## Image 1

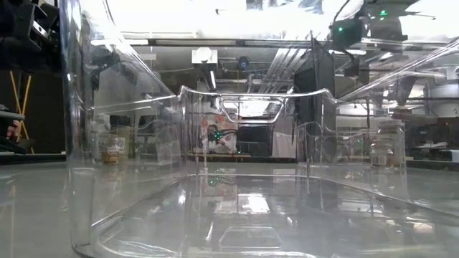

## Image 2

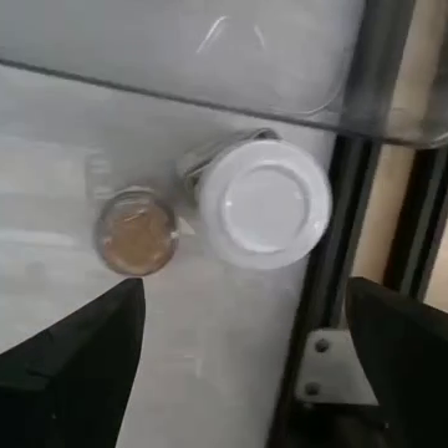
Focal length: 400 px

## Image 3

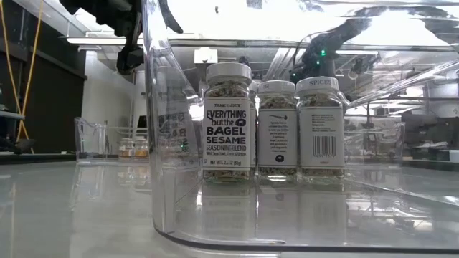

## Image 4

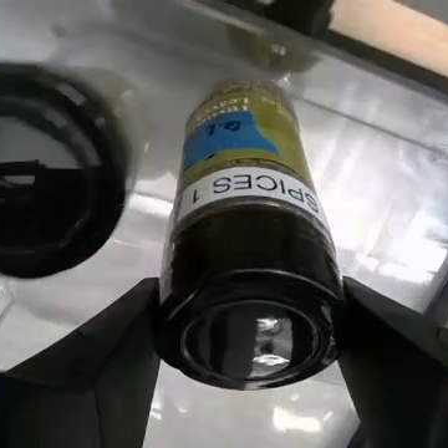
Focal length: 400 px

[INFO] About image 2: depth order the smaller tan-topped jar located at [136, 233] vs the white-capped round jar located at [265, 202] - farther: smaller tan-topped jar
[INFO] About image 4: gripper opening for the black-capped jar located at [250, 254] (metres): 0.04
